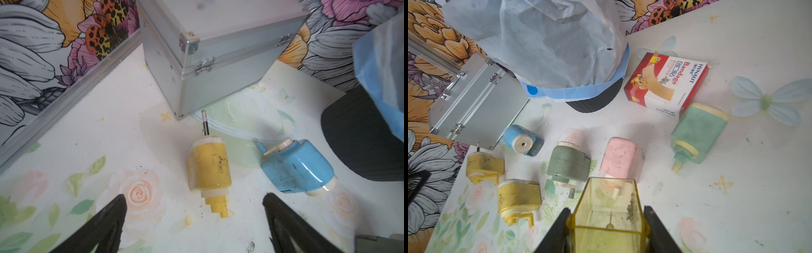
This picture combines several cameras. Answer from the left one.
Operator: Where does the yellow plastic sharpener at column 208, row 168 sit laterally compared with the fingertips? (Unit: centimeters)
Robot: 1.3 centimeters right or so.
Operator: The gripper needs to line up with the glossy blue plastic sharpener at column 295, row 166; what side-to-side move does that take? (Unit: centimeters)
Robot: Maybe 14.4 centimeters right.
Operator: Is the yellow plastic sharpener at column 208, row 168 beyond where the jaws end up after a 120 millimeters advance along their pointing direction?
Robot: no
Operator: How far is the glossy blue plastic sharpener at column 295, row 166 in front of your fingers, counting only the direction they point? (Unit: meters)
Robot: Around 0.097 meters forward.
